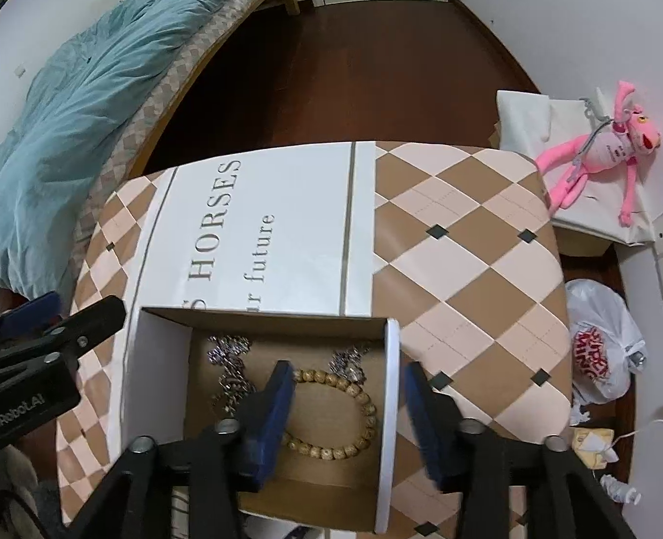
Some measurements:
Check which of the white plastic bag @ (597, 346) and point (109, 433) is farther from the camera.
The white plastic bag @ (597, 346)
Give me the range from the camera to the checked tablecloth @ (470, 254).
8.9 inches
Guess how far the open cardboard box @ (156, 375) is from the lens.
7.6 inches
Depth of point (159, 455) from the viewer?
2.5 inches
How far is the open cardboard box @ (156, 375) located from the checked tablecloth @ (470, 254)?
10.6 inches
